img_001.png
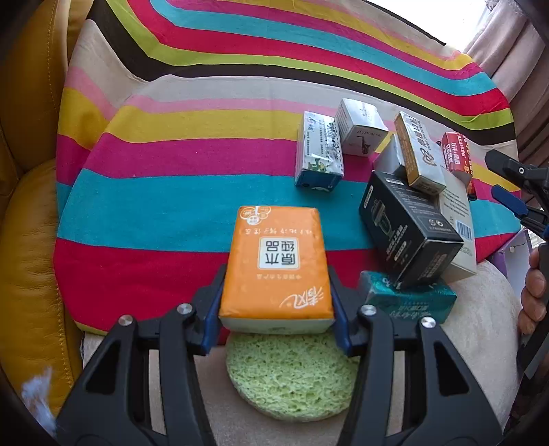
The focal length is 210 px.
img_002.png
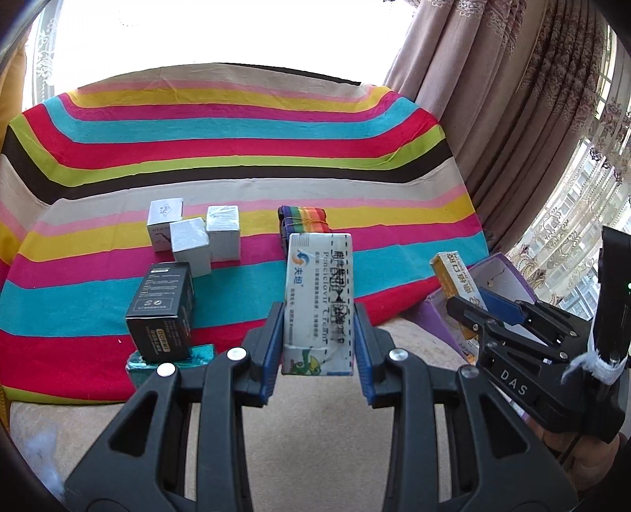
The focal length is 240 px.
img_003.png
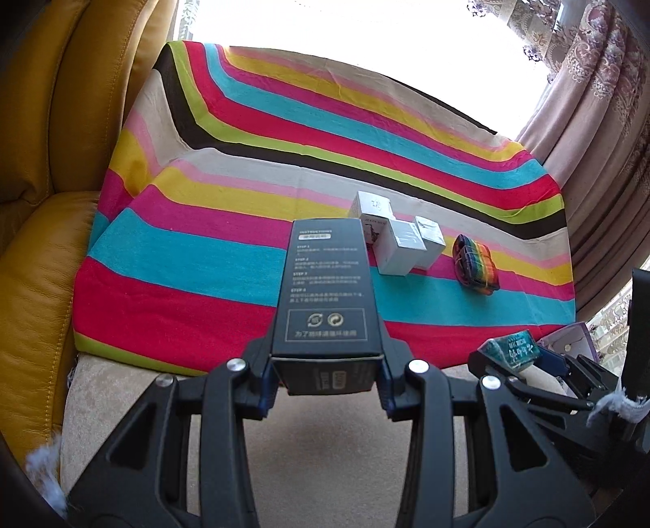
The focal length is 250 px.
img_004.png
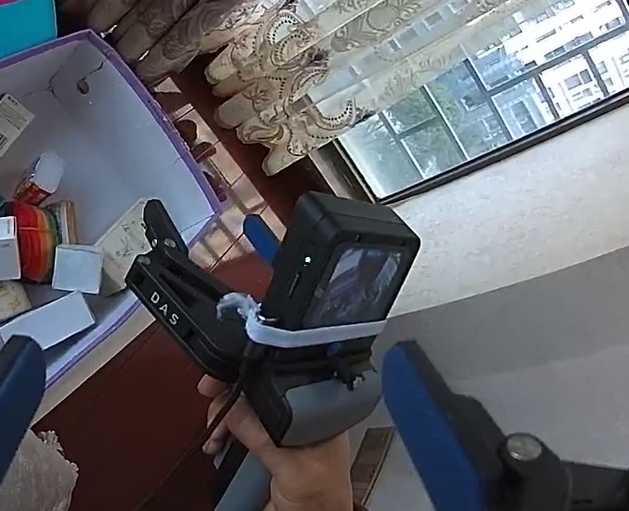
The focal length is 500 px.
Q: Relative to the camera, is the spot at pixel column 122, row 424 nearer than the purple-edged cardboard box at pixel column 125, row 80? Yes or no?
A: no
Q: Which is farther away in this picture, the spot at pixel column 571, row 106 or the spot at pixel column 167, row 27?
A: the spot at pixel column 571, row 106
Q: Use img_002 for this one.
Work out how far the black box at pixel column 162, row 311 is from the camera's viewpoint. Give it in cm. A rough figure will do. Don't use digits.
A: twelve centimetres
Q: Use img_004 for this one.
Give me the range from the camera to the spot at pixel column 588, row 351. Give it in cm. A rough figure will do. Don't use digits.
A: ninety centimetres
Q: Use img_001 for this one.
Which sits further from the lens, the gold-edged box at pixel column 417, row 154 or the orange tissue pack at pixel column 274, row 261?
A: the gold-edged box
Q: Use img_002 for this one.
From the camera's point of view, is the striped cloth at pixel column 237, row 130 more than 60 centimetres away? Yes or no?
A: no
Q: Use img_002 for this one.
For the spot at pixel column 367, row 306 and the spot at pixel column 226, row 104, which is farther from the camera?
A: the spot at pixel column 226, row 104
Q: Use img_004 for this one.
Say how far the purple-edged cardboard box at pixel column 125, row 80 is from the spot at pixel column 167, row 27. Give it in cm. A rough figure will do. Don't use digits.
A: seventy centimetres
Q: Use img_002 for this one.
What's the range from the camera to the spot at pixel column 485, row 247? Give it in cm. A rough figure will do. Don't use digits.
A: forty-two centimetres
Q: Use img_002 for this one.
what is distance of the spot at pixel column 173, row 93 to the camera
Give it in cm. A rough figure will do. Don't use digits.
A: thirty-nine centimetres
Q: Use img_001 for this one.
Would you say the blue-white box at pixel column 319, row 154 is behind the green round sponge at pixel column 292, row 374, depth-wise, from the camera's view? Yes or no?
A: yes
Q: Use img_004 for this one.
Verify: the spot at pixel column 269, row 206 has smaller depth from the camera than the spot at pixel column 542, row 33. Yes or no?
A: no
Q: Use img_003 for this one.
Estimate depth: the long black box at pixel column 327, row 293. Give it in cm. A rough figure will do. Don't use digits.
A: ten centimetres
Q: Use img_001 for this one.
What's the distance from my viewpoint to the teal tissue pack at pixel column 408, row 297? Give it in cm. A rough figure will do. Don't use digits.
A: ten centimetres
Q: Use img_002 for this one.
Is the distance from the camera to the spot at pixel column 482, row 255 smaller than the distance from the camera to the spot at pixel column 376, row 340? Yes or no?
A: no
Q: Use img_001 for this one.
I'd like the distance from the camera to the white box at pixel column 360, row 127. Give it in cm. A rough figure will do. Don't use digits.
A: sixteen centimetres
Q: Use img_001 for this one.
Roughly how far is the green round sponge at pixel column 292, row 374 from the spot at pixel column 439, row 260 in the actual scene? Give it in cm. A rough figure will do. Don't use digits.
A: ten centimetres
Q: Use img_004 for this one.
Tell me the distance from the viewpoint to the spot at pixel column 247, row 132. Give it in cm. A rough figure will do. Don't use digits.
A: one hundred twenty-nine centimetres
